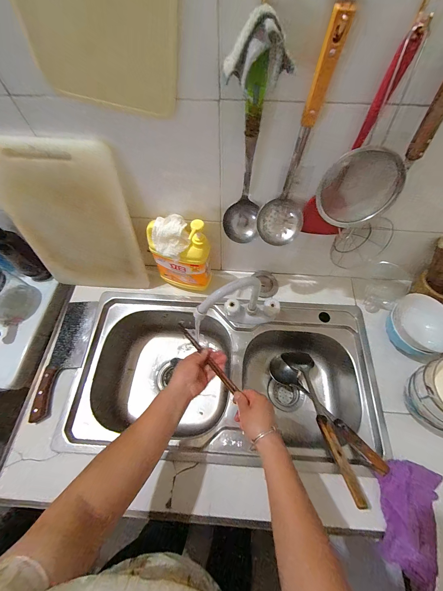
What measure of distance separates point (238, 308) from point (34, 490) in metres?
0.595

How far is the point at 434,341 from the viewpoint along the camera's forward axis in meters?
0.601

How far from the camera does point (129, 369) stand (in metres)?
0.774

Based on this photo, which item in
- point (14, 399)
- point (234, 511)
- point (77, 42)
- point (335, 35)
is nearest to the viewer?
point (335, 35)

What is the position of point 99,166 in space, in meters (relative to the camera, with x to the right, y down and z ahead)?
(-0.236, -0.251, 0.482)

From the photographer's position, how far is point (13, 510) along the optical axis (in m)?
0.517

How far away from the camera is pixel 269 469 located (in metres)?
0.381

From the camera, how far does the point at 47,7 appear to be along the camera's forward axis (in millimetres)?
301

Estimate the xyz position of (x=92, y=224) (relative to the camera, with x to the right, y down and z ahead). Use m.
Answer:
(-0.316, -0.173, 0.607)

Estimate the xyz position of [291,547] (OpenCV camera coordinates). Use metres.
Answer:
(0.090, 0.322, 0.317)

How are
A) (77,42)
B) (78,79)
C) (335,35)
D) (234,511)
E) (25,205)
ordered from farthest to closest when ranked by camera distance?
1. (25,205)
2. (234,511)
3. (78,79)
4. (77,42)
5. (335,35)

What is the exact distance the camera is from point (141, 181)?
1.725ft

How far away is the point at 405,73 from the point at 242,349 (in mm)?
581

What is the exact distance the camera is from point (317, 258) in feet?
2.436

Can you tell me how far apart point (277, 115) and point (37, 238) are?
0.620 meters

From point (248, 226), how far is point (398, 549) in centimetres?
68.0

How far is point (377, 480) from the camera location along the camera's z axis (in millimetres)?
512

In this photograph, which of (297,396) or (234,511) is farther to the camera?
(297,396)

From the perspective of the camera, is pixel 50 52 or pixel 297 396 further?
pixel 297 396

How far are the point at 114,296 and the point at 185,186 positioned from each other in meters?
0.379

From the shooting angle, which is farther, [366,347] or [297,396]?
[297,396]

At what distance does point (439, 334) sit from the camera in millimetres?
601

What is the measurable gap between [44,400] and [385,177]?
2.781 feet
